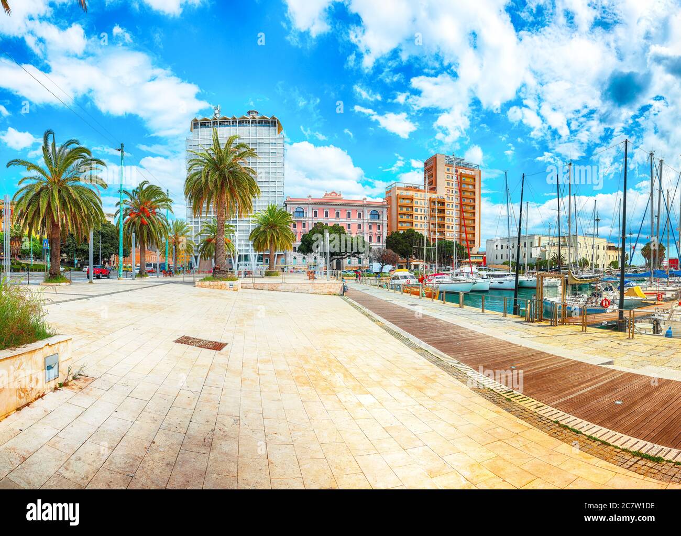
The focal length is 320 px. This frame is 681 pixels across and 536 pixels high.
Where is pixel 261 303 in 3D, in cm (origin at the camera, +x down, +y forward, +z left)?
(183, 1666, 414)

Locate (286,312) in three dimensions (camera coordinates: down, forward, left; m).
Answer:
(1.98, 14.22, 2.42)

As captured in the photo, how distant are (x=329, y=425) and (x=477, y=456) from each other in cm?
197

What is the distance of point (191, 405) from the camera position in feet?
15.3

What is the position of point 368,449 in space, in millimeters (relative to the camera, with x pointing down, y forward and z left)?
(2287, 4016, -353)

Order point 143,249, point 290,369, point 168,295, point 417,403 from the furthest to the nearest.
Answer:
point 143,249 → point 168,295 → point 290,369 → point 417,403

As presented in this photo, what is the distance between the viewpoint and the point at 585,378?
6.88 meters

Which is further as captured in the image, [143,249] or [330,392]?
[143,249]

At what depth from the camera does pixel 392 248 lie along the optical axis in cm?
7625

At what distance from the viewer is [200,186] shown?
76.9 ft

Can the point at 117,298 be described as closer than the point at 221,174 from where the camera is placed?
Yes

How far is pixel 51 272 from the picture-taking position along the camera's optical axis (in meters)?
19.6

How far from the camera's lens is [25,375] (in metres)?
3.85

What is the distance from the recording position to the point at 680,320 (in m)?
18.1

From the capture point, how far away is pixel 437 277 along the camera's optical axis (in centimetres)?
4447

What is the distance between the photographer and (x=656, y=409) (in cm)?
539

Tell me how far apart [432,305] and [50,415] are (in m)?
19.4

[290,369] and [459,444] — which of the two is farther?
[290,369]

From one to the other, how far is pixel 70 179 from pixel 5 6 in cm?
1664

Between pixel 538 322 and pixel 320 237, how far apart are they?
1979 inches

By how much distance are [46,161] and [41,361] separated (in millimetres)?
20873

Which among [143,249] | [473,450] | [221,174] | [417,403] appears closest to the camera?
[473,450]
